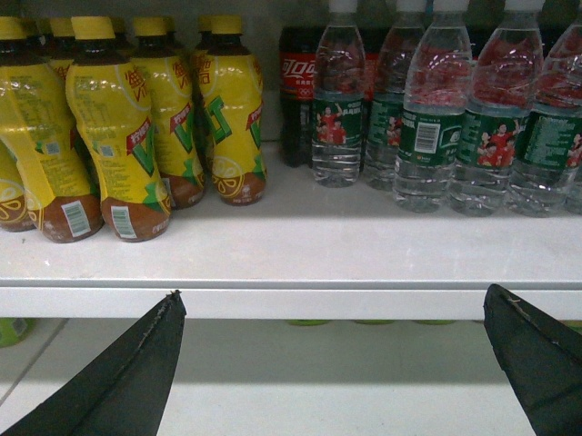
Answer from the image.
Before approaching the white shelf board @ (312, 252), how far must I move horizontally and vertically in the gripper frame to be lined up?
Go 5 millimeters to the right and 140 millimeters down.

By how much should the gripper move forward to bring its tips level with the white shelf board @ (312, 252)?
228 millimeters ahead.

